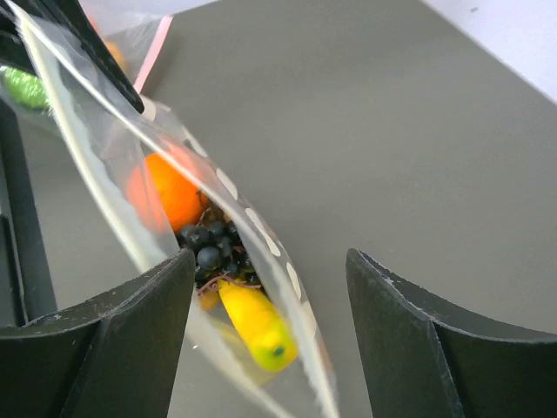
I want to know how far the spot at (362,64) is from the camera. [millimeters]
around 535 mm
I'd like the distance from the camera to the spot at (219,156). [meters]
around 0.452 m
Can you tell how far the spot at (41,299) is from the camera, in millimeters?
around 367 mm
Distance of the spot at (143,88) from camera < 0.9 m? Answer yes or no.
yes
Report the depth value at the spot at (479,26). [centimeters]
around 55.2 cm
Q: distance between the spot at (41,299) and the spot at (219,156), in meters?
around 0.261 m
